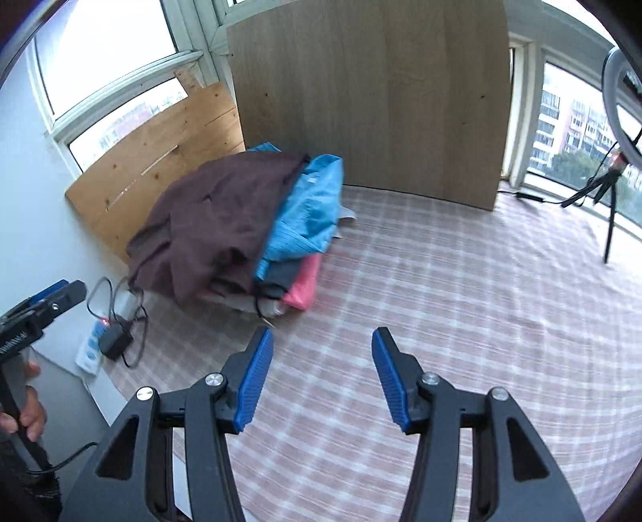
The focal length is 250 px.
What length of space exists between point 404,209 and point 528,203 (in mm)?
307

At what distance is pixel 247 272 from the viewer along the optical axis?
255mm

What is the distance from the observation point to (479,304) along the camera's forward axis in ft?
0.947

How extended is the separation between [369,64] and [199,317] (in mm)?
529

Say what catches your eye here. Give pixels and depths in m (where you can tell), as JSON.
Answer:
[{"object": "white power strip", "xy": [90, 349]}, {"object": "checked cloth", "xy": [441, 321], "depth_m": 0.291}]

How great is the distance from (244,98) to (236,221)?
1.308 ft

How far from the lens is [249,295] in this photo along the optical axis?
0.939 feet

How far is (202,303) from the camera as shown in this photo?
15.23 inches

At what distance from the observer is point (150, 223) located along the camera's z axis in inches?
12.29

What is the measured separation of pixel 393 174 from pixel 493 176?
7.86 inches

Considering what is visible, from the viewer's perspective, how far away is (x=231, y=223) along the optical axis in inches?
11.14

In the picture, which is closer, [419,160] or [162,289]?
[162,289]

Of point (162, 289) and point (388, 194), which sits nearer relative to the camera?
point (162, 289)

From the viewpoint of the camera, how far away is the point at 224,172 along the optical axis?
1.187ft

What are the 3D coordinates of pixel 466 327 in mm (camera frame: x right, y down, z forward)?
(190, 78, 275)

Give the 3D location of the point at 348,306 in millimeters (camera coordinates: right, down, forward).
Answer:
(39, 54, 337)

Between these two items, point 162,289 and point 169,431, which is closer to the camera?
point 169,431

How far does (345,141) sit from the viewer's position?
0.443m
